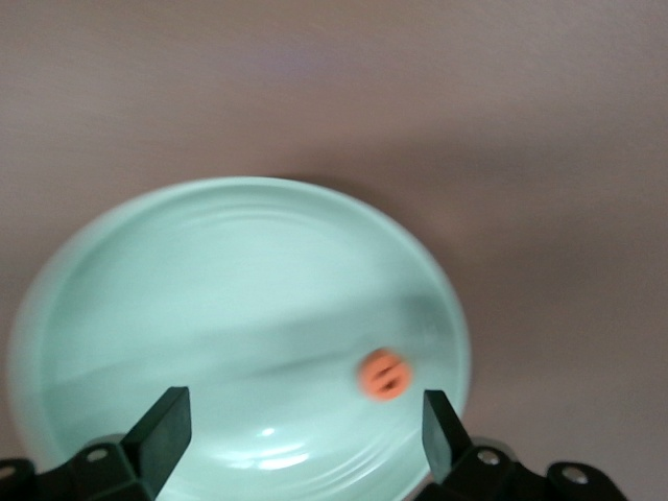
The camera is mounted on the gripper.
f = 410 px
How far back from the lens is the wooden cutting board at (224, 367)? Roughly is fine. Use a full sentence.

The camera can't see the wooden cutting board from here.

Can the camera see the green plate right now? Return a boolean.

True

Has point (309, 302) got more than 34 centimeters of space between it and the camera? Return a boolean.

False

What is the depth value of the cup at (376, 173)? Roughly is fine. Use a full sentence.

No cup in view, so I can't say.

